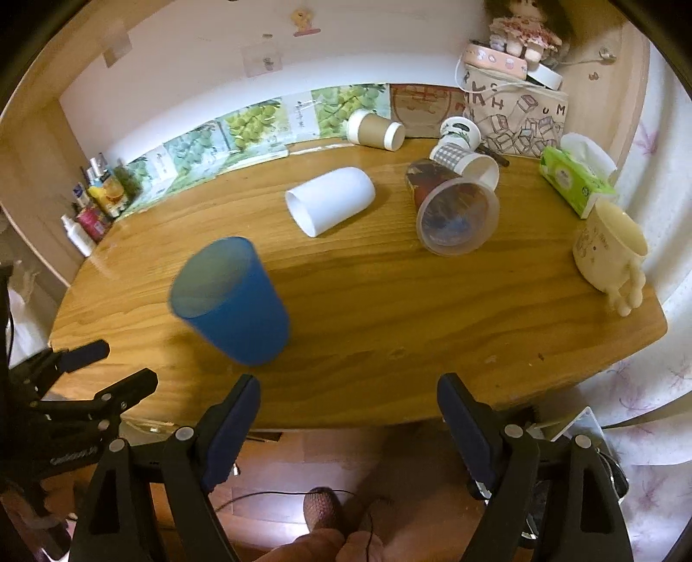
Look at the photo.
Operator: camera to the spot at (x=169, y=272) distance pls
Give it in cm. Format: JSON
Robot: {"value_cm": 31.6}
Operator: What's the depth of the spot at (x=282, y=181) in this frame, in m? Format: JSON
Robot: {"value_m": 0.392}
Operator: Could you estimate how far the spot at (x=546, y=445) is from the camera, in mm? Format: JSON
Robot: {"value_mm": 65}
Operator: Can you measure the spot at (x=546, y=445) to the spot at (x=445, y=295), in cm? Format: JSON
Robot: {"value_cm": 19.3}
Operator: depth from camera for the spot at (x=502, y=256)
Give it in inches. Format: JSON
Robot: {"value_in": 10.4}
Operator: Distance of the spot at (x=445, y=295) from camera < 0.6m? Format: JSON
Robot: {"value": true}
